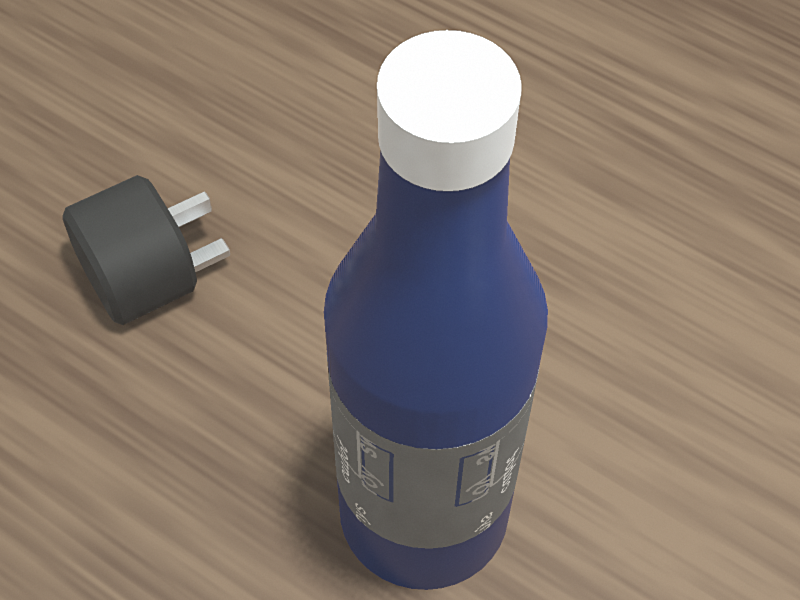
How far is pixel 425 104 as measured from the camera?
0.28 m

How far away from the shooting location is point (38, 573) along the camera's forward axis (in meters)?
0.47

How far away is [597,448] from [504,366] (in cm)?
16.0

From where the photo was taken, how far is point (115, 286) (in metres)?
0.49

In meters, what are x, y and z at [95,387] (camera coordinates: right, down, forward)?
(-0.113, 0.033, 0.506)

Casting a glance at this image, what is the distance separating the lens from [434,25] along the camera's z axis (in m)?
0.60

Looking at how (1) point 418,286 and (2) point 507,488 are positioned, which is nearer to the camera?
(1) point 418,286

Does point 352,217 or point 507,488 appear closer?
point 507,488

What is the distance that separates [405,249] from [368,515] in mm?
137

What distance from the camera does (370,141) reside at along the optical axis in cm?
56.6

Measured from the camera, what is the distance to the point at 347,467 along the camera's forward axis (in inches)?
16.20

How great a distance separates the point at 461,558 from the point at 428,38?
0.21 meters

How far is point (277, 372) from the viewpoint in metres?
0.51

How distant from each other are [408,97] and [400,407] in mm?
97

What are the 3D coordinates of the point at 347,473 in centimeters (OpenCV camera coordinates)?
(-1.6, 5.3, 41.6)

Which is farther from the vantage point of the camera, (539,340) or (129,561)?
(129,561)

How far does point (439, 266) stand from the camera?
1.037 feet
